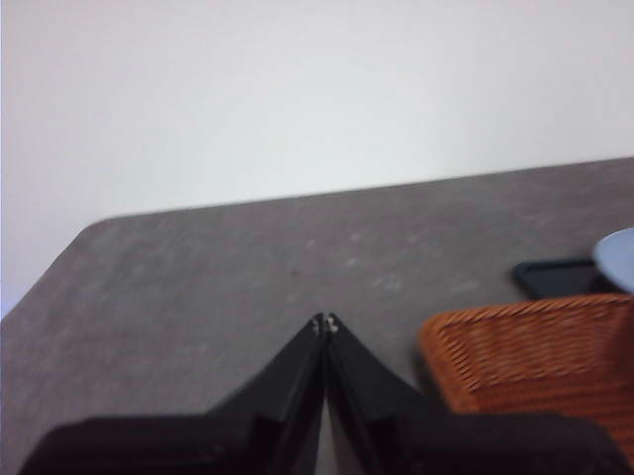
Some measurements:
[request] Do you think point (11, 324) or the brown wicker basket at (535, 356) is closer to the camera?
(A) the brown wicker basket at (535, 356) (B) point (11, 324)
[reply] (A)
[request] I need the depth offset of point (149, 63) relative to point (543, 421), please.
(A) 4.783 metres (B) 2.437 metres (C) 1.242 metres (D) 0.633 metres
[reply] (D)
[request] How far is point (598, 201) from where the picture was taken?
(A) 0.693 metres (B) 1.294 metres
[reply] (A)
